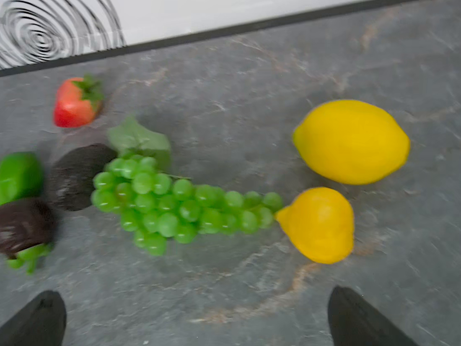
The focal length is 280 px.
What is the current distance between the fingertips and the smooth yellow fruit seen at (x=351, y=141)? Round it. Answer: About 7 in.
